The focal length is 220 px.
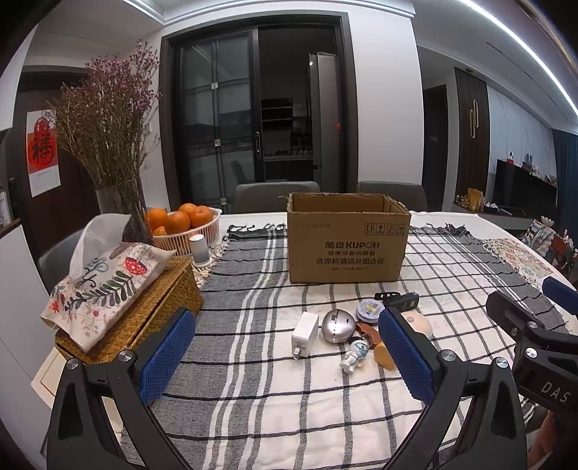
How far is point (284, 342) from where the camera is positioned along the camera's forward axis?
0.31 meters

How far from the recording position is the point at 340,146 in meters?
1.67

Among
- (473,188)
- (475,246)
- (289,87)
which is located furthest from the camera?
(289,87)

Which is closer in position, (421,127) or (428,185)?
(421,127)

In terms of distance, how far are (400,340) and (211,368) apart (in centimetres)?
27.2

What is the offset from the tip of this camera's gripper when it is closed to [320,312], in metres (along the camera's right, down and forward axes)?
(0.059, 0.079, 0.235)

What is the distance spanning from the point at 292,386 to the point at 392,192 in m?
0.91

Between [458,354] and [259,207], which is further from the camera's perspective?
[259,207]

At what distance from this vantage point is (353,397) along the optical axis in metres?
0.22

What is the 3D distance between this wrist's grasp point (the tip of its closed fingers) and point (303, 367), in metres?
0.19

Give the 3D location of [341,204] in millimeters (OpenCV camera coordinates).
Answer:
(129, -96, 503)

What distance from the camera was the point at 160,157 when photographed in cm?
153.9

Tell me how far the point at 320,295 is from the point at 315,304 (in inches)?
1.19

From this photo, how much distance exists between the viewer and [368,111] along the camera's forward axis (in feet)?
4.47

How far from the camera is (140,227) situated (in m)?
0.43

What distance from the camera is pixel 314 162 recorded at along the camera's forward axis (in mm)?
1784

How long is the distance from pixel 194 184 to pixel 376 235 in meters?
1.76

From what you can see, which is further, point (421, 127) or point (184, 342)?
point (421, 127)

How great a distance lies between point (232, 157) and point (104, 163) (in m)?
1.45

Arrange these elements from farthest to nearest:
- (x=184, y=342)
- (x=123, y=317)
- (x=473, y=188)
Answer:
(x=473, y=188)
(x=123, y=317)
(x=184, y=342)

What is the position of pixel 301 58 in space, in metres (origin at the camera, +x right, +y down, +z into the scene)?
(0.222, -2.852, 2.484)

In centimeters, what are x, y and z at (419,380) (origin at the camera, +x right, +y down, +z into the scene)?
(5.0, 5.1, 6.1)

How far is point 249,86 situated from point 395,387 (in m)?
1.89

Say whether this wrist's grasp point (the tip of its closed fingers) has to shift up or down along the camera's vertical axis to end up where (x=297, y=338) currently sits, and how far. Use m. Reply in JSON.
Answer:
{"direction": "down", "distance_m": 0.085}

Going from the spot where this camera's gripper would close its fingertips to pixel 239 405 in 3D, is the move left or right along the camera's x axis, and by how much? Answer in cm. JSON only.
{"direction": "left", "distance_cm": 5.7}

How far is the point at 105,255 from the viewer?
237 mm

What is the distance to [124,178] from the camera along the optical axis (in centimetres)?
35.8
